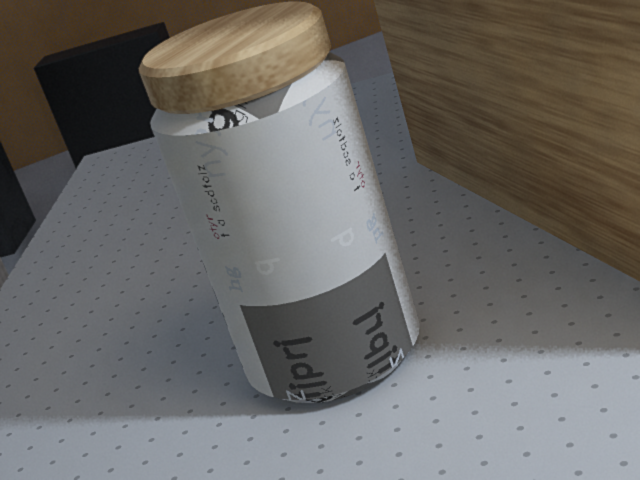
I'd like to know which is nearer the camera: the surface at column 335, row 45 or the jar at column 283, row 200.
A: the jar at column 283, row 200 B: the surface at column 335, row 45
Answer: A
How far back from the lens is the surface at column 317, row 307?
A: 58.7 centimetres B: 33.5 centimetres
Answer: B
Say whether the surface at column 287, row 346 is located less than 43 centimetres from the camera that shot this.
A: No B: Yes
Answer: B
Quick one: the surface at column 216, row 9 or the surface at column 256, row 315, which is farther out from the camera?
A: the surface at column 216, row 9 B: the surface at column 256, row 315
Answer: A
